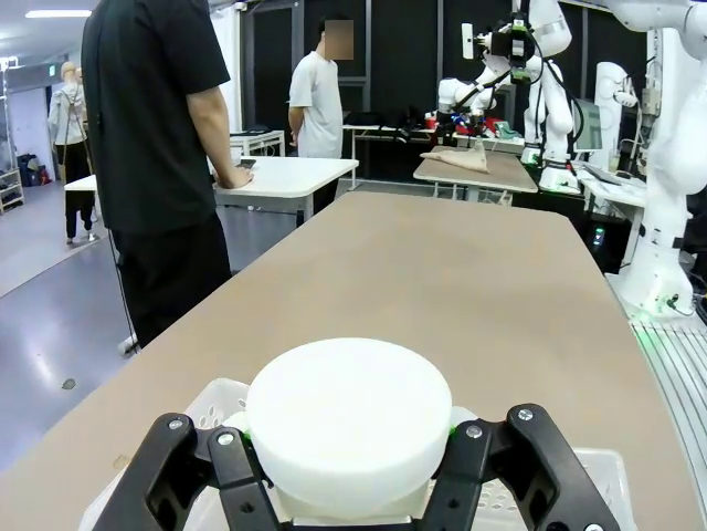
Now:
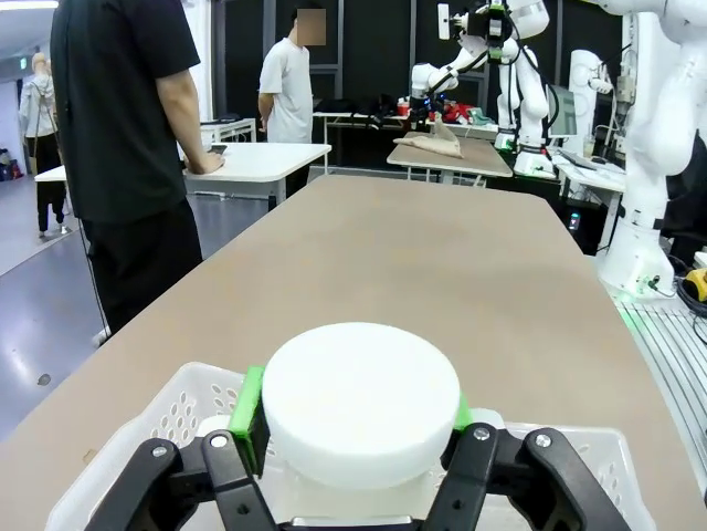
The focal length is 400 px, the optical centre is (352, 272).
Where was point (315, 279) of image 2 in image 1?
[339, 297]
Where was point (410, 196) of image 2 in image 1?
[435, 213]
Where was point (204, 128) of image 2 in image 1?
[233, 140]
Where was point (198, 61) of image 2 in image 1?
[227, 78]
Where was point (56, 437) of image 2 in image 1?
[88, 441]
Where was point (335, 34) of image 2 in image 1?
[363, 46]
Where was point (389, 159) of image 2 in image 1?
[415, 174]
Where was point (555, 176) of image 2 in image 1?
[579, 191]
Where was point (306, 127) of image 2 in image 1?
[336, 141]
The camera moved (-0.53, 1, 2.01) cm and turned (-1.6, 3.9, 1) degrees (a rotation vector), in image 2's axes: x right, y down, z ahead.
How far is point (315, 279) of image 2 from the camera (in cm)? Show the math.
In image 1: (339, 297)
Lens distortion: small
Without the rotation = (339, 297) rotated by (1.6, -3.9, -1) degrees = (312, 286)
Disparity in y = 286 − 279 = 7 px, too small to triangulate
Estimated depth ≈ 52.3 cm
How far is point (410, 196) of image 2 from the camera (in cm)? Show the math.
In image 1: (435, 213)
Lens distortion: small
Without the rotation = (435, 213) rotated by (1.6, -3.9, -1) degrees = (406, 201)
Disparity in y = 201 − 196 = 5 px, too small to triangulate
Estimated depth ≈ 88.7 cm
